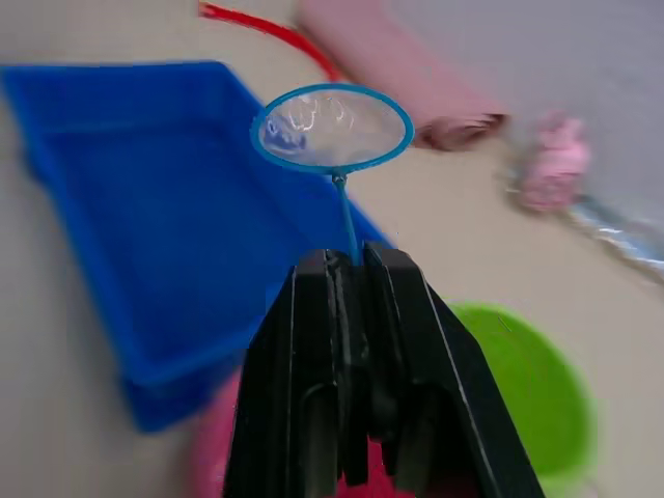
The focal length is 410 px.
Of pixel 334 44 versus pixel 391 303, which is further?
pixel 334 44

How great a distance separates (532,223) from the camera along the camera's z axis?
48.2cm

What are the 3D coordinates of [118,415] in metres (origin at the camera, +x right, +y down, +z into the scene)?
(-0.125, 0.099, 0.237)

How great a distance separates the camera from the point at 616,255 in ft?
1.55

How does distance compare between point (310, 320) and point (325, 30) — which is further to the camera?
point (325, 30)

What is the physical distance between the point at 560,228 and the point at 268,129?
43.2cm

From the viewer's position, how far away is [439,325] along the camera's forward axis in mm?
66

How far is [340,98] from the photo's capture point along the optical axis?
7.58 inches

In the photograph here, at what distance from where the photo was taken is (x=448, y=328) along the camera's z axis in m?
0.07

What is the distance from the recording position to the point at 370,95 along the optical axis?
0.20 metres

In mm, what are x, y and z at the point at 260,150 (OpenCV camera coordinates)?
(-31, -41, 176)

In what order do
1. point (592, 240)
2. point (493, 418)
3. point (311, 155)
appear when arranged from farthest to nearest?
1. point (592, 240)
2. point (311, 155)
3. point (493, 418)

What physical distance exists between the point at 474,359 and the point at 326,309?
24 millimetres

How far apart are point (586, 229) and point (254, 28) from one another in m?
0.55

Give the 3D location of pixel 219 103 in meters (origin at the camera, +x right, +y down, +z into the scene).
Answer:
(-0.111, -0.140, 0.401)

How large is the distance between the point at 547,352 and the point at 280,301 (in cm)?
20.8

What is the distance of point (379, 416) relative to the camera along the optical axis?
62mm

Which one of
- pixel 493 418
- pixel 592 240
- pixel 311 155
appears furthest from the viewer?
pixel 592 240

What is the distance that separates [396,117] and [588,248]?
396mm

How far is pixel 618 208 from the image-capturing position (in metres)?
0.51

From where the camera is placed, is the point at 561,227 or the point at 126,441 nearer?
the point at 126,441

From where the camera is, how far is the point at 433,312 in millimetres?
67

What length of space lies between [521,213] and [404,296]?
47.8 centimetres
